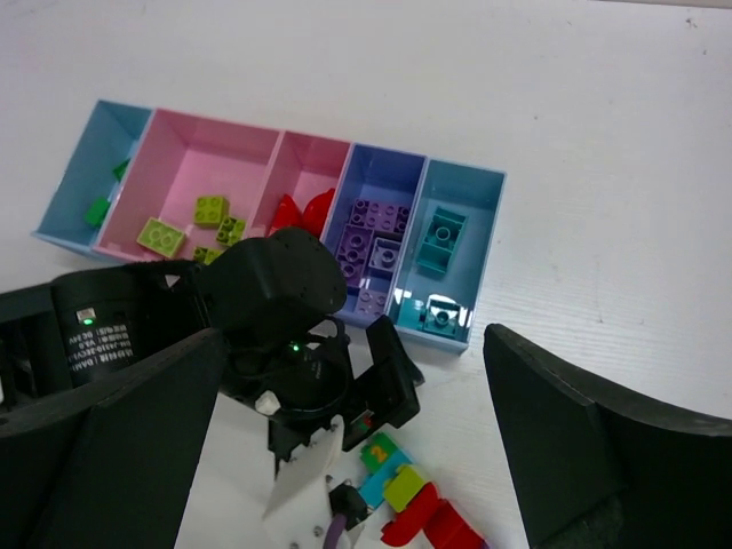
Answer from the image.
Q1. Quick one: left or right to back the gripper off from the blue container at (432, 300)?
A1. left

Q2. Left or right: which way does the blue container at (432, 300) travel to reach the green brick at (158, 237) in this shot?
A2. left

